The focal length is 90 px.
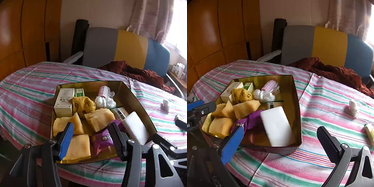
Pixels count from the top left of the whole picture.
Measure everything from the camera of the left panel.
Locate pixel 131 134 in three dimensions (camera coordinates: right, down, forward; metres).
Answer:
(0.097, 0.103, 0.194)

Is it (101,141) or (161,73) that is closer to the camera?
(101,141)

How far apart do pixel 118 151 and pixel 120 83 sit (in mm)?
334

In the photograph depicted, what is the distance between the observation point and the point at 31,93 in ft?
1.14

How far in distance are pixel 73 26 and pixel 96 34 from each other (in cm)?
49.8

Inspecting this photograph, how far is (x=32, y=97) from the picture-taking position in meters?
0.32

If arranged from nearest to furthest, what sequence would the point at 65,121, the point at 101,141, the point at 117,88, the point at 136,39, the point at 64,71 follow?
the point at 101,141
the point at 65,121
the point at 117,88
the point at 64,71
the point at 136,39

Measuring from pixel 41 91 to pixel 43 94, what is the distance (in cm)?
2.9

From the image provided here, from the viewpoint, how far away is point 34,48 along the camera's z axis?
73.5cm

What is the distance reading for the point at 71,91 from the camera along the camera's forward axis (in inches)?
11.56

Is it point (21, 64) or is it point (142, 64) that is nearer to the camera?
point (21, 64)

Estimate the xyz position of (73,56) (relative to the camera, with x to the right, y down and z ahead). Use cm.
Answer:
(-21.1, -39.7, 86.3)

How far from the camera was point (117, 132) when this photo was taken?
0.295 ft

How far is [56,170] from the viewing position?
0.131ft

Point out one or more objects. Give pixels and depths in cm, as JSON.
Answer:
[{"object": "boxes", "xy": [64, 100], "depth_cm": 25.3}]

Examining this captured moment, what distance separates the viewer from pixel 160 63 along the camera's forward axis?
82.6cm

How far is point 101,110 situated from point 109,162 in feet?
0.46

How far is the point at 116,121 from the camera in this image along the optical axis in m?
0.22
